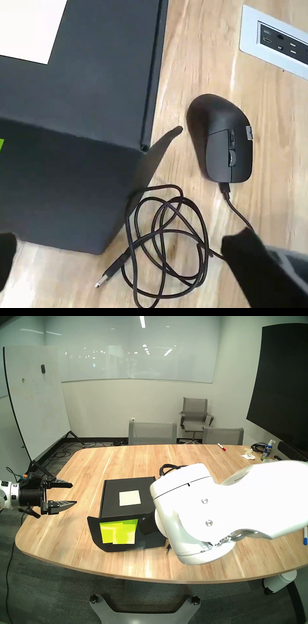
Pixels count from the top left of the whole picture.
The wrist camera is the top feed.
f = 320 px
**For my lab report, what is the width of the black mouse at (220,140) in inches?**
approx. 2.7in

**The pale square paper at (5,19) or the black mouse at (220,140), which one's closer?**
the pale square paper

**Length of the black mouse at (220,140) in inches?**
approx. 4.5in

